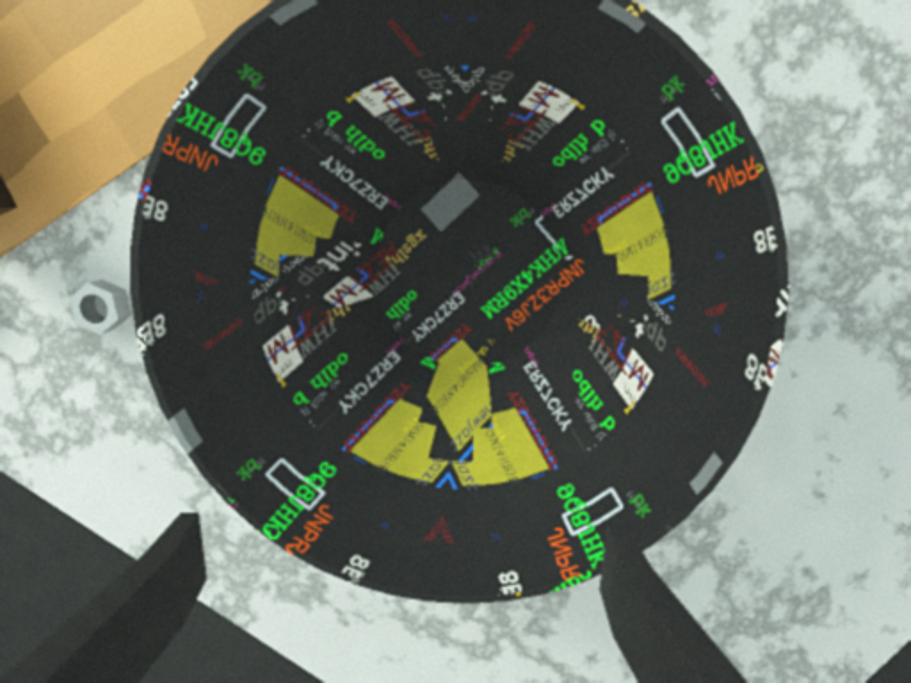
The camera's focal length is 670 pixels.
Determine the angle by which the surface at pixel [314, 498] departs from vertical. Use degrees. 31
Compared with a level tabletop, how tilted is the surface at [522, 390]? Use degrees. 50
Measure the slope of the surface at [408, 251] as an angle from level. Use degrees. 0
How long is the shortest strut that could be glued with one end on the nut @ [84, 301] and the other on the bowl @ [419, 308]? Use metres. 0.104
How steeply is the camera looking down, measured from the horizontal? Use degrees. 75
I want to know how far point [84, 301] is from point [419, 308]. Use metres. 0.189
